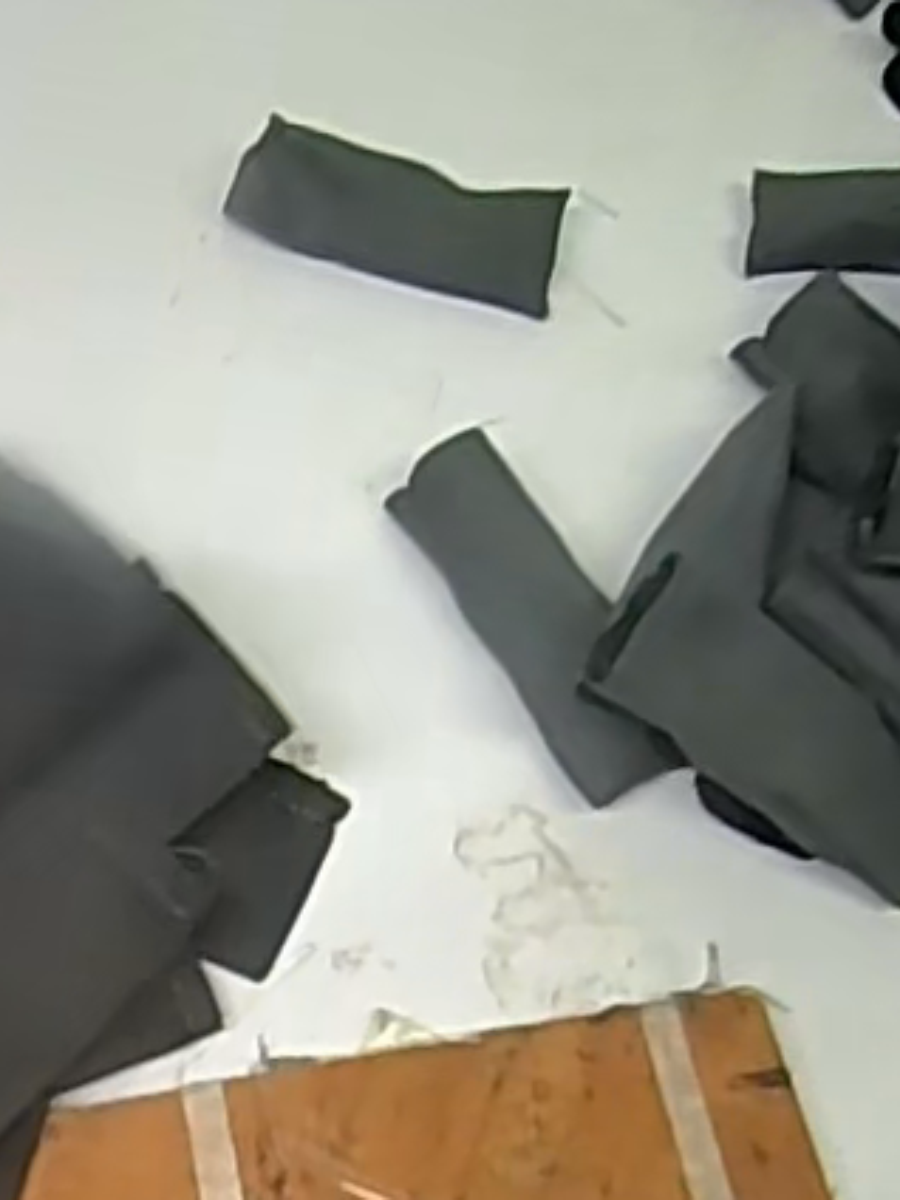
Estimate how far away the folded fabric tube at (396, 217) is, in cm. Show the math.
Endpoints: (236, 174), (555, 256)
Actual span ≈ 10.3 cm
Apparent span = √((555 − 236)² + (256 − 174)²) = 329 px
Focal length ≈ 1630 px
Depth = focal length × actual span / apparent span = 1630 × 10.3 / 329 = 51.0 cm
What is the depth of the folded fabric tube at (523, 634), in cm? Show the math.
Endpoints: (429, 448), (654, 779)
Actual span ≈ 10.6 cm
Apparent span = √((654 − 429)² + (779 − 448)²) = 400 px
Depth = focal length × actual span / apparent span = 1630 × 10.6 / 400 = 43.2 cm
